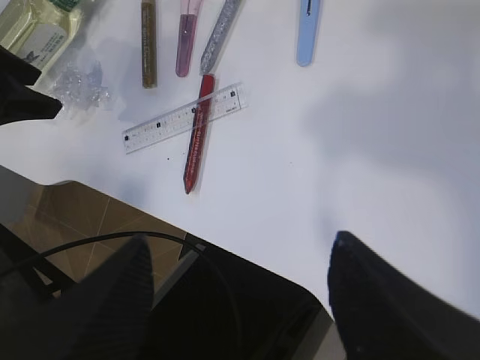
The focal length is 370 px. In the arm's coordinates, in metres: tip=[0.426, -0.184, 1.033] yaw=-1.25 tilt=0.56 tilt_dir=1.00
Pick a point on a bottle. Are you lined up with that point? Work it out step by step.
Bottle: at (37, 28)
Where the gripper would land: (327, 192)
Offset right in the image ≈ -0.334 m
Offset up in the image ≈ 0.192 m
Image right, in the arm's axes = (cos(yaw), sin(yaw)) = (cos(-1.25), sin(-1.25)) = (0.315, -0.949)
Image up, in the arm's axes = (-sin(yaw), cos(yaw)) = (0.949, 0.315)
Move = offset right × image right + offset up × image up = -0.334 × (0.315, -0.949) + 0.192 × (0.949, 0.315) = (0.077, 0.377) m
Target = tip + move = (0.426, -0.184) + (0.077, 0.377) = (0.503, 0.193) m
Distance to move = √(0.077² + 0.377²) = 0.385 m
Lined up (within 0.02 m)? 0.385 ≥ 0.02, so no
